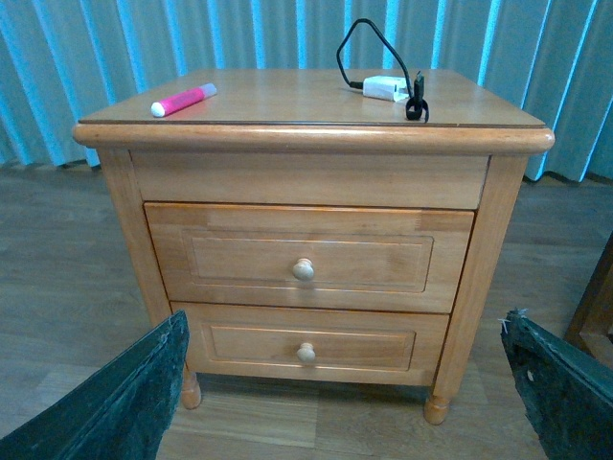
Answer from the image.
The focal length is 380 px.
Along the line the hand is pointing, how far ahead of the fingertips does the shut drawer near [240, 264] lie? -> About 31.3 cm.
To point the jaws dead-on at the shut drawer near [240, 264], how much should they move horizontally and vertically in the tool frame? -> Shift 9.1 cm to the left and 19.7 cm down.
